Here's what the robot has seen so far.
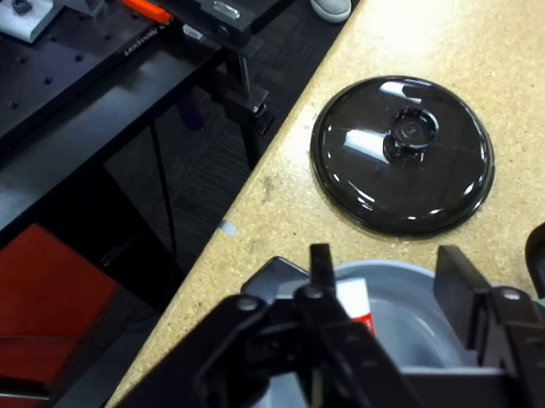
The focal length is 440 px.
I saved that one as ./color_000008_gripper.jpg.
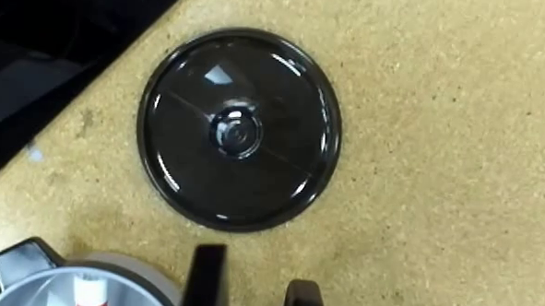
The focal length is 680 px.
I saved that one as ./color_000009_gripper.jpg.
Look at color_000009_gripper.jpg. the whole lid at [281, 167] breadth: 12.2 cm
